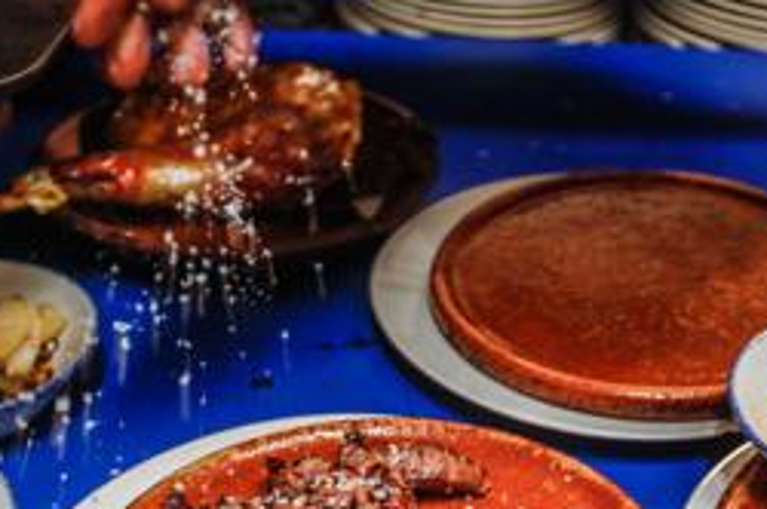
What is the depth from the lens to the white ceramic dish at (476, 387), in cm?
62.2
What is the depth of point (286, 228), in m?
0.657
